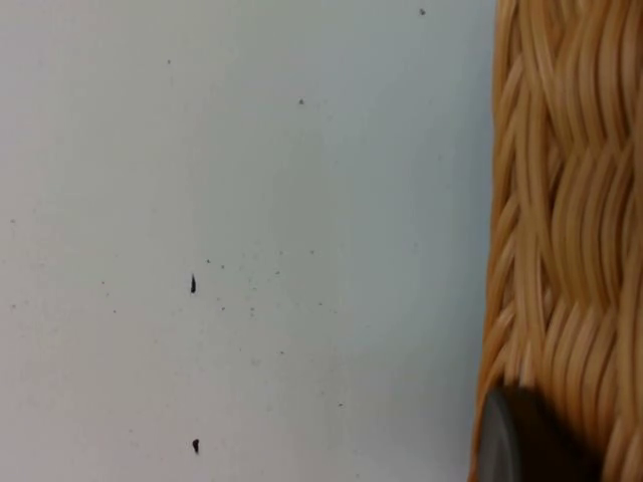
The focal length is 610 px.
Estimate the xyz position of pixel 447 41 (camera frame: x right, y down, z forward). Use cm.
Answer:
(4.8, -8.3, 24.6)

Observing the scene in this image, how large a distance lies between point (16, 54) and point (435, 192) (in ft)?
0.506

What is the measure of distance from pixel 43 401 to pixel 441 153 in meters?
0.169

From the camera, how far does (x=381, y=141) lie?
0.234 meters

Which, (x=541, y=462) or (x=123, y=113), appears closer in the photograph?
(x=541, y=462)

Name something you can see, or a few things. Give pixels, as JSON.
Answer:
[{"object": "thick rim braid", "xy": [563, 242]}]

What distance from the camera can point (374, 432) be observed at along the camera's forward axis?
0.239 metres

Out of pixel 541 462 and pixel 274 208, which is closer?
pixel 541 462

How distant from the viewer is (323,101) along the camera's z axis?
21.9 cm

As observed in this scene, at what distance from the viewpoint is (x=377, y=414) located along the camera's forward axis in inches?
9.42

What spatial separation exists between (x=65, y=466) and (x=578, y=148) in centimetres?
16.6

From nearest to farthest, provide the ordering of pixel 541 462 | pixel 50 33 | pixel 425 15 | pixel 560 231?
pixel 541 462, pixel 560 231, pixel 50 33, pixel 425 15

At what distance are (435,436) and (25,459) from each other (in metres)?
0.153

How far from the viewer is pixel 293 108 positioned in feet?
0.700

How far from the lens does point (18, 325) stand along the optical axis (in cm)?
17.8

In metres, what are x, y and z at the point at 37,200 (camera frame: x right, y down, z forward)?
(-0.083, -0.015, 0.180)

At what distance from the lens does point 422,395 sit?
251 millimetres

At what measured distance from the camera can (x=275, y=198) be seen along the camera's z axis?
0.212 m
